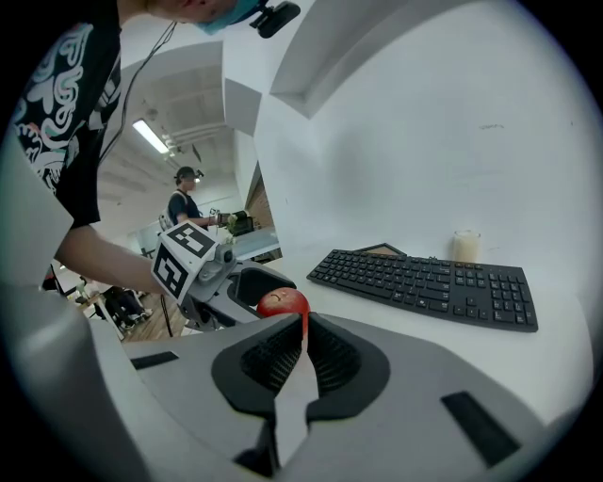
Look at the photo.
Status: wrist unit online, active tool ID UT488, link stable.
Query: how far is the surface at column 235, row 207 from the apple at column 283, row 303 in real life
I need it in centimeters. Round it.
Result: approximately 498 cm
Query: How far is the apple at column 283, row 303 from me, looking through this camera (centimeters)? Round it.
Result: approximately 17 cm
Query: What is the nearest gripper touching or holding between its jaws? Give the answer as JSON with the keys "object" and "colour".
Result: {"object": "a knife-like blade", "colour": "whitish with red at the far end"}
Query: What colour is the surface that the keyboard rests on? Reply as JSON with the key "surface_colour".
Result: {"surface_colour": "white"}
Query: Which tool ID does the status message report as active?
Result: UT488
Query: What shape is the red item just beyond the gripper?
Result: The red item looks round.
